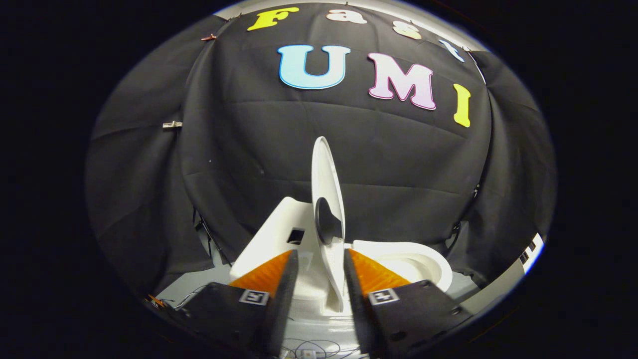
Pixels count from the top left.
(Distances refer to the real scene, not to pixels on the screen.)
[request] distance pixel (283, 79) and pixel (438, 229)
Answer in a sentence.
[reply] A string stretched from pixel (283, 79) to pixel (438, 229) would measure 53.3 in.
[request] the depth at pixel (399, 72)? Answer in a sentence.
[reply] The z-distance from the camera to pixel (399, 72) is 20.4 in.
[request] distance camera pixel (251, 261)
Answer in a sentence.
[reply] From the viewpoint of this photo, pixel (251, 261) is 10.2 in away.
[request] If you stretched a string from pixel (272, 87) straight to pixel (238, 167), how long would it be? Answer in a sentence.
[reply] A straight line from pixel (272, 87) to pixel (238, 167) would be 17.5 in long.
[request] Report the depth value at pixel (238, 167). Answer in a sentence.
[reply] The distance from the camera to pixel (238, 167) is 27.2 in.
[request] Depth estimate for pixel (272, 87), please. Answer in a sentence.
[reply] From where the picture was taken, pixel (272, 87) is about 21.7 in away.
